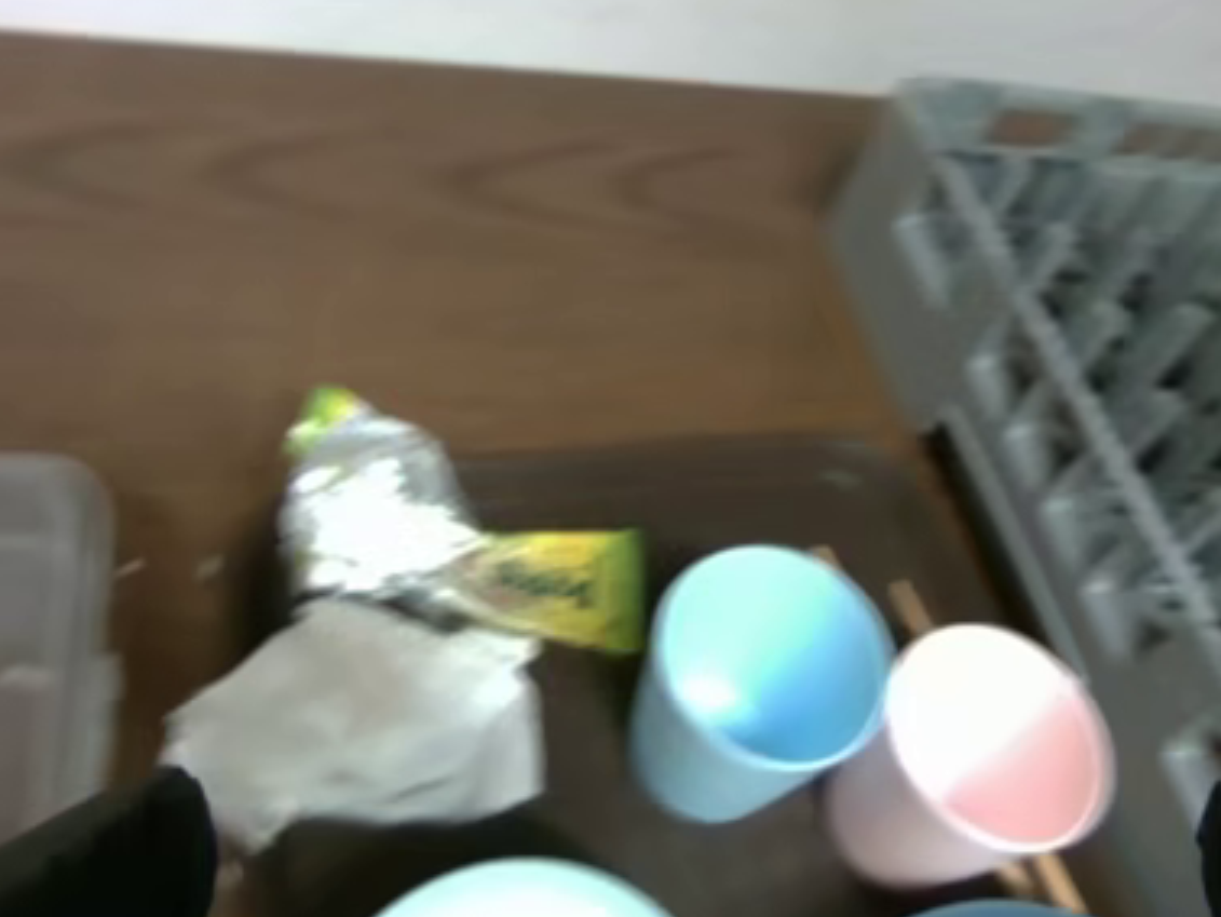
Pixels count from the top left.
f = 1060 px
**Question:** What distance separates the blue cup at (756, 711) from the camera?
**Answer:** roughly 0.395 m

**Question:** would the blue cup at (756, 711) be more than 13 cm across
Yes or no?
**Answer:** no

